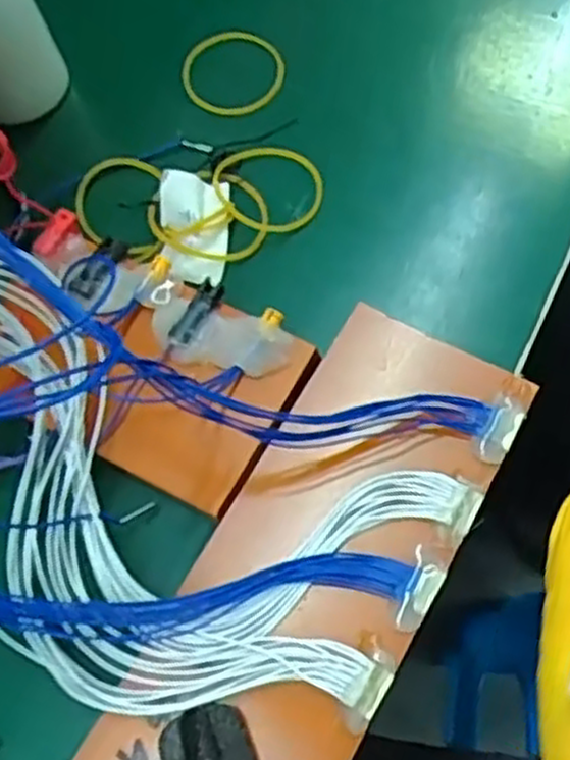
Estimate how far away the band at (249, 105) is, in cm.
36.2
